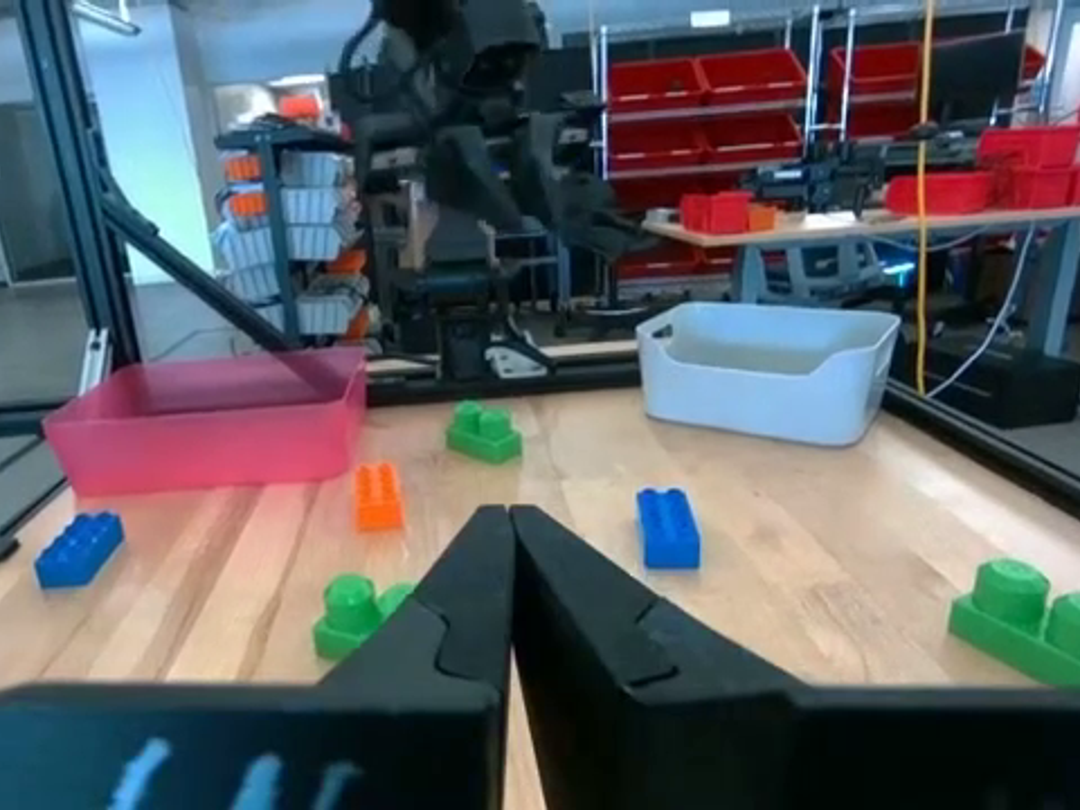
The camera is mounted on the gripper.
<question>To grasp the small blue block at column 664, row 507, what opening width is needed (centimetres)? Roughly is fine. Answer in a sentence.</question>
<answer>The span of the small blue block at column 664, row 507 from edge to edge is 3 cm.</answer>
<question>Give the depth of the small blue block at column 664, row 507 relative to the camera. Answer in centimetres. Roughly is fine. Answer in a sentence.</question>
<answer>In this image, the depth of the small blue block at column 664, row 507 is roughly 46 cm.</answer>
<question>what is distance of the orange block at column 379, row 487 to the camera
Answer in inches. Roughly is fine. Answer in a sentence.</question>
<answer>The orange block at column 379, row 487 has a depth from the camera of 21 in.</answer>
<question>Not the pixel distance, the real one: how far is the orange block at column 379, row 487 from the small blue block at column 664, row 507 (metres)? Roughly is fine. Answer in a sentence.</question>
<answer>distance from the orange block at column 379, row 487 to the small blue block at column 664, row 507 is roughly 0.20 m</answer>
